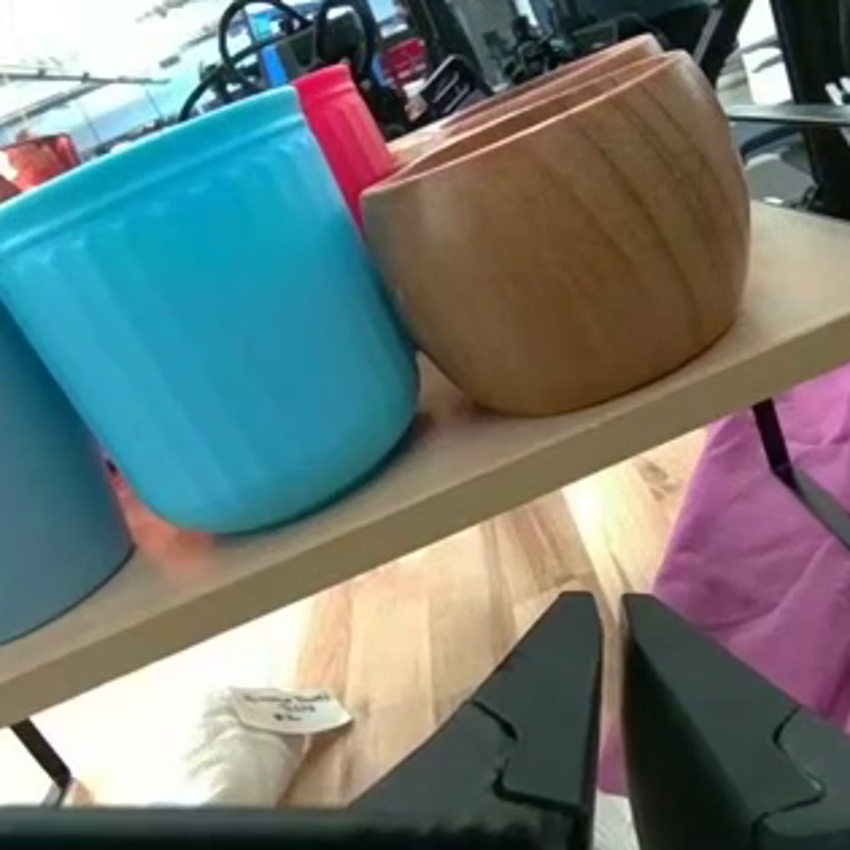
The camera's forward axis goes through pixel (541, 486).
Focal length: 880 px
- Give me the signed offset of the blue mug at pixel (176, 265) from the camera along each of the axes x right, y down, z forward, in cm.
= (-7.6, -4.6, 18.3)
